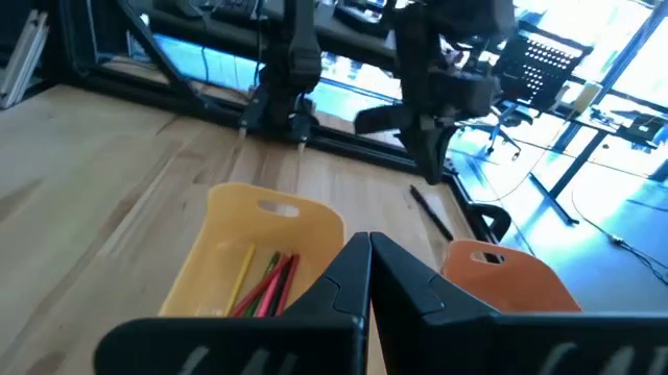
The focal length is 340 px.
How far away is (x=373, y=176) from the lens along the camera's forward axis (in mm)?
623

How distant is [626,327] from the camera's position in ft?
0.12

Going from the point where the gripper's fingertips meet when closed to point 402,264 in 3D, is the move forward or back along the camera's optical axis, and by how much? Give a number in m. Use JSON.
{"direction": "back", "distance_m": 0.028}

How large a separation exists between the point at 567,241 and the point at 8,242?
9.718 feet

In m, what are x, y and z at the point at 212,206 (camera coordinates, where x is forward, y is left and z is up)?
(0.345, 0.131, -0.019)

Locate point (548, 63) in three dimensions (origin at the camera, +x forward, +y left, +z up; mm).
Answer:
(2107, -1308, 791)

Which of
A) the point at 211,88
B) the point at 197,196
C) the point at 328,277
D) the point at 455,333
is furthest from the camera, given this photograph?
the point at 211,88

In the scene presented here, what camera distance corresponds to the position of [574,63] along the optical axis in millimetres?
2080

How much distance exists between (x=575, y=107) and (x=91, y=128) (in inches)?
116.39

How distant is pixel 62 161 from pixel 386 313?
1.617 feet

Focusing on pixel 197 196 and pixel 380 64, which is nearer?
pixel 197 196

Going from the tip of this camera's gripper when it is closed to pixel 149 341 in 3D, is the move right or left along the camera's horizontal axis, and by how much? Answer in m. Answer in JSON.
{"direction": "left", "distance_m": 0.031}

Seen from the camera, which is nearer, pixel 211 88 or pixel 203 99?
pixel 203 99

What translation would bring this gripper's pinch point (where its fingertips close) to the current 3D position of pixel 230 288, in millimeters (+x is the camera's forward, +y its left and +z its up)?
(235, 123, -83)

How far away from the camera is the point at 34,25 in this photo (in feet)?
1.62

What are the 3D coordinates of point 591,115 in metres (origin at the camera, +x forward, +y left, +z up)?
(2.597, -1.946, 0.571)

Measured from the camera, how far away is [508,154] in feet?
11.66

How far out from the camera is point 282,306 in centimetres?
33.9

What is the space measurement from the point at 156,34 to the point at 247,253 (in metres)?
0.74

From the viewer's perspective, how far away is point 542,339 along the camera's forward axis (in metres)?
0.04

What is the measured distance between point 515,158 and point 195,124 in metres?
3.57

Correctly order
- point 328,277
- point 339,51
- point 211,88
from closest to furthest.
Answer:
point 328,277 < point 211,88 < point 339,51

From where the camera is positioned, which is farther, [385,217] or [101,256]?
[385,217]

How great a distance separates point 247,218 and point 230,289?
0.254 ft

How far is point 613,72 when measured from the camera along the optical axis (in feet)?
11.86

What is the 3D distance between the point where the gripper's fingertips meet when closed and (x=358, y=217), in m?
0.40

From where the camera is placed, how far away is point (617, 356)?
3.5cm
